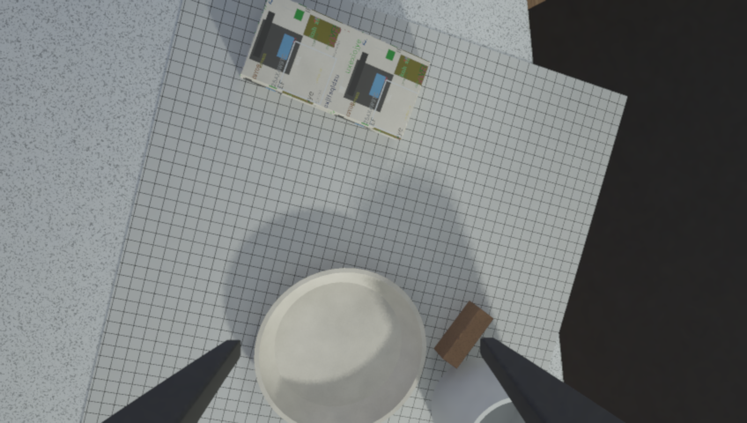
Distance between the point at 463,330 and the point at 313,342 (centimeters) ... 12
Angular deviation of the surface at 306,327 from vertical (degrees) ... 90
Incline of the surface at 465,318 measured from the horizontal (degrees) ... 89
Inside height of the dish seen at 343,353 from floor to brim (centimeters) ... 2
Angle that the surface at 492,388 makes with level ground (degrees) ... 90
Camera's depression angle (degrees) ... 76
